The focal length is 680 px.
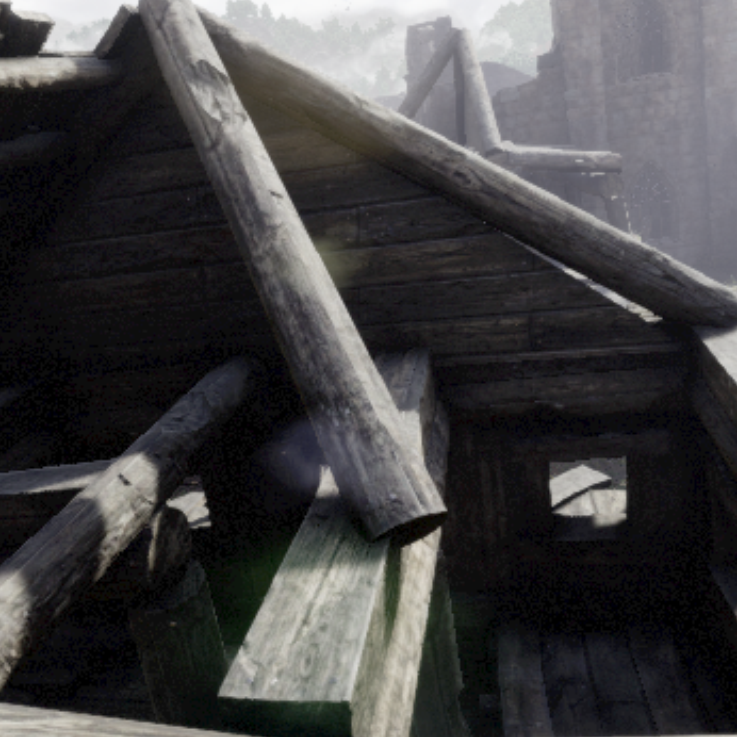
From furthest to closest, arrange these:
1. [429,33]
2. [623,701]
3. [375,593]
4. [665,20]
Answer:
[429,33], [665,20], [623,701], [375,593]

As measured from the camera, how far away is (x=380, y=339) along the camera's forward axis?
6211 mm

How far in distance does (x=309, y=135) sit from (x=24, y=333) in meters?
3.64

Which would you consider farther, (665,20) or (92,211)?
(665,20)

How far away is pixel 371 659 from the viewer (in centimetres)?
274

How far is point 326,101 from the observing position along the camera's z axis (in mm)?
5472

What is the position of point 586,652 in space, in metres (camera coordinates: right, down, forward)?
(2.08, 2.72, 6.84)

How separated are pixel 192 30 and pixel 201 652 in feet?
14.7

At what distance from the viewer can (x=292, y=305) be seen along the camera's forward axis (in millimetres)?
3748

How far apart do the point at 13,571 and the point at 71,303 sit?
13.1 feet

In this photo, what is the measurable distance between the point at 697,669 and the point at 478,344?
11.5ft

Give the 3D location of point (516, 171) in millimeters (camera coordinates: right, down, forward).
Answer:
(3269, -4435, 15412)

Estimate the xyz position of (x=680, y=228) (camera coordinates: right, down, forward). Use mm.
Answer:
(11624, -5293, 26412)

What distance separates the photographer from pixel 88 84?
513 centimetres

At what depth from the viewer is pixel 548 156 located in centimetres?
1537

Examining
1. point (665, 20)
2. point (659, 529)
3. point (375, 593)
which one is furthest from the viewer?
point (665, 20)

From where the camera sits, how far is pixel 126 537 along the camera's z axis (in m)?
3.96

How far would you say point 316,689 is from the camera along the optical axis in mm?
2437

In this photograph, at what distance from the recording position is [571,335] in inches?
233

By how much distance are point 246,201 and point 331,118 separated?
1.78 metres

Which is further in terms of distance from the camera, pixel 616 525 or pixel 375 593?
pixel 616 525

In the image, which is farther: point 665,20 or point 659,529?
point 665,20

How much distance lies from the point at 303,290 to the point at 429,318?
246 cm
